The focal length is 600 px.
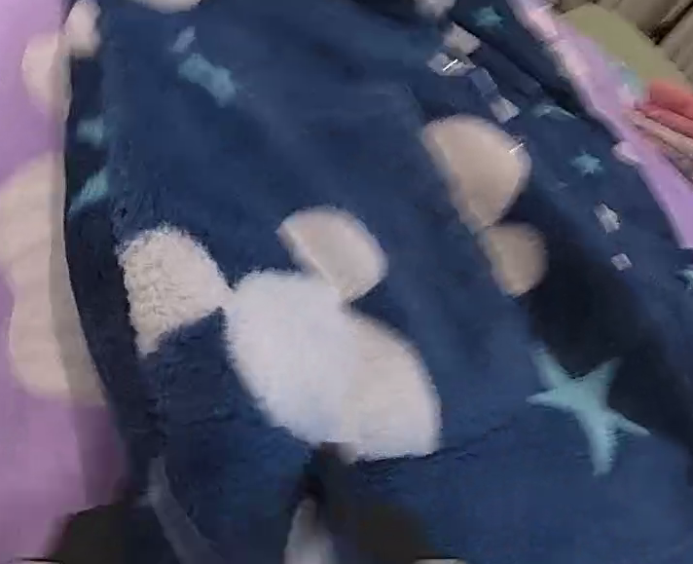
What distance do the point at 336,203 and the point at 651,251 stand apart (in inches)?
9.82

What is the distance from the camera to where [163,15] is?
0.677 ft

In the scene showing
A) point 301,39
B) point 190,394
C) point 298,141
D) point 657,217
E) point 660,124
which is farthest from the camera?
point 660,124

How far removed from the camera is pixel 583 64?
3.055 ft

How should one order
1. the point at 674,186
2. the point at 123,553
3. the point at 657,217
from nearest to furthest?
the point at 123,553, the point at 657,217, the point at 674,186

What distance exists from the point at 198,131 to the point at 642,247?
0.281 m

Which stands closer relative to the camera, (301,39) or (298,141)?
(298,141)

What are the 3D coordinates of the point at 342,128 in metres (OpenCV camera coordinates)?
(-0.001, -0.053, 0.205)

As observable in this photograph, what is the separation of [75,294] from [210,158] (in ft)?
0.175

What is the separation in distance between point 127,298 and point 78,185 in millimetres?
43

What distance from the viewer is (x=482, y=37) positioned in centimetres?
41.0

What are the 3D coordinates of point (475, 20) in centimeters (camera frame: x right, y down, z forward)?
(10.0, -19.0, 40.5)

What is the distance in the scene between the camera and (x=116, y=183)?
130 millimetres

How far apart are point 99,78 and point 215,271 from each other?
0.263 feet

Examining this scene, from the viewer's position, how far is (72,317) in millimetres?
130

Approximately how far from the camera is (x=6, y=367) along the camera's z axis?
0.112 m

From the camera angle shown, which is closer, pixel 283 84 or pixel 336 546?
pixel 336 546

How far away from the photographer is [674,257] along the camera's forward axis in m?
0.347

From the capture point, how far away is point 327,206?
168mm

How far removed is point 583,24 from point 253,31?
53.57 inches

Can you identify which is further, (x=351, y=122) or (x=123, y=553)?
(x=351, y=122)

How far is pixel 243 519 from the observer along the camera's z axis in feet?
0.301

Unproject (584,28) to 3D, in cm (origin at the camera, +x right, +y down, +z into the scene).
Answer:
(60.4, -61.4, 130.2)
